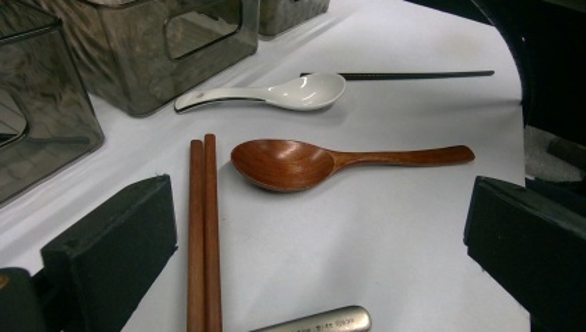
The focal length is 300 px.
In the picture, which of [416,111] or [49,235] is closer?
[49,235]

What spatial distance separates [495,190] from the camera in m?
0.073

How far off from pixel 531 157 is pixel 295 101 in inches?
52.72

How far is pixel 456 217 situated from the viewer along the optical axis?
7.73 inches

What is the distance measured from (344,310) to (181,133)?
0.155 metres

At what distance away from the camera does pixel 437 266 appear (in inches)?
6.69

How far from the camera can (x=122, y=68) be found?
0.189 meters

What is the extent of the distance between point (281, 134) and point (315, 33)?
191 mm

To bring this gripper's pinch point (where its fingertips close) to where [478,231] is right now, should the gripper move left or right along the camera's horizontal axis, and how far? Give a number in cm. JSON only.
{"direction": "right", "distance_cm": 3.8}

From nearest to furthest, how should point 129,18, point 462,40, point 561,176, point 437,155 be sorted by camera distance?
point 129,18
point 437,155
point 462,40
point 561,176

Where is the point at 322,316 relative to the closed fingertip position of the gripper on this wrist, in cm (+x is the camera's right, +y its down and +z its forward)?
(0.4, 6.2, 2.5)

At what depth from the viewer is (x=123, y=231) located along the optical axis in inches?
2.47

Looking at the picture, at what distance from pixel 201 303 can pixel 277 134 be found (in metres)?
0.130

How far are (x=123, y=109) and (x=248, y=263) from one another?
14.8cm

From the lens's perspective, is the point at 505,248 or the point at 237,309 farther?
the point at 237,309

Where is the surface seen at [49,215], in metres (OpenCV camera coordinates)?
(-0.129, 0.026, 0.158)

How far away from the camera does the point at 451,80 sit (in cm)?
32.7

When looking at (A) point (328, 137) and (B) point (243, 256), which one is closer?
(B) point (243, 256)

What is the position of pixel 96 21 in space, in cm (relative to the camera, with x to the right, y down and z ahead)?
(-11.2, -8.2, 17.0)

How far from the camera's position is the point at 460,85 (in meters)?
0.323

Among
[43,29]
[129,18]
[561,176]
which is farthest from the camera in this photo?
[561,176]

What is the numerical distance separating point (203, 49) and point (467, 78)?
287 mm

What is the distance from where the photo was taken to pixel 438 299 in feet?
0.514

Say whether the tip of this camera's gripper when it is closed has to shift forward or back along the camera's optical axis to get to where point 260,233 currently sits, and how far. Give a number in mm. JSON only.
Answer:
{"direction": "forward", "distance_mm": 55}

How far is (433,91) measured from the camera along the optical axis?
0.304 meters

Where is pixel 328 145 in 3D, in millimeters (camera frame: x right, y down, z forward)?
(26, -15, 226)

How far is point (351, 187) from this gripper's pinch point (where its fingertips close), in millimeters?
93
